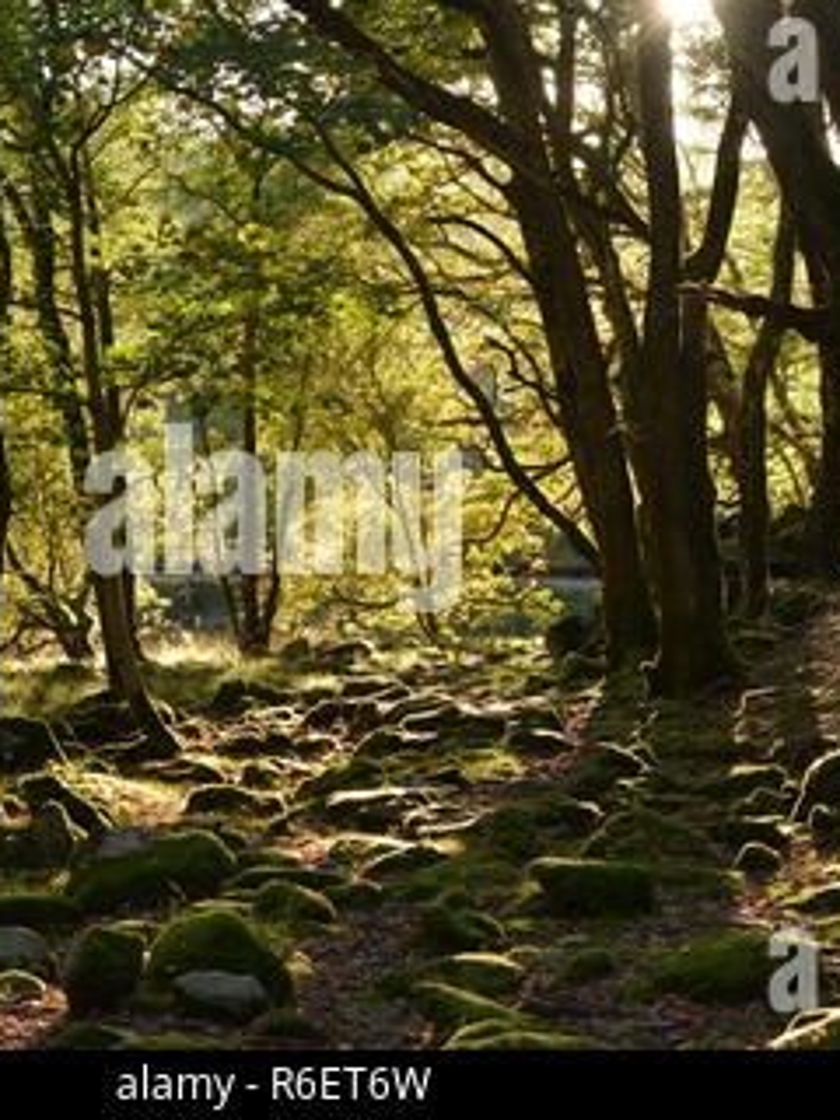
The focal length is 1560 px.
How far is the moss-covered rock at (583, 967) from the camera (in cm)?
829.7
